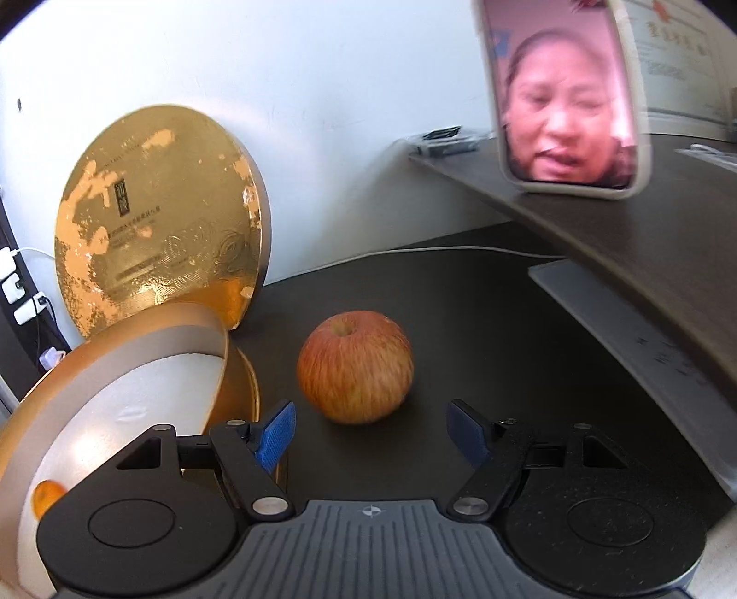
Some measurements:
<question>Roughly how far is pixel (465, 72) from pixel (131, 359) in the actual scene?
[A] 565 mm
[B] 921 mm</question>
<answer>A</answer>
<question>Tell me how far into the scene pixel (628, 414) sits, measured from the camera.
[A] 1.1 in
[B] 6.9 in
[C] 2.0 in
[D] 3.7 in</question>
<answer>B</answer>
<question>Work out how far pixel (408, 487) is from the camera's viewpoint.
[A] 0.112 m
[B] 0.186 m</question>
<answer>B</answer>
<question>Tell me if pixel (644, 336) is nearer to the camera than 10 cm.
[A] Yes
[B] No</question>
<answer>B</answer>
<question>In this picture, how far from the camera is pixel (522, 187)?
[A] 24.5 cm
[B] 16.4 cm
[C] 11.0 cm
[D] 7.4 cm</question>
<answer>B</answer>
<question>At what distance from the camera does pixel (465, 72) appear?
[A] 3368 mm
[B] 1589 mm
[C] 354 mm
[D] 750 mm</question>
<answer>C</answer>
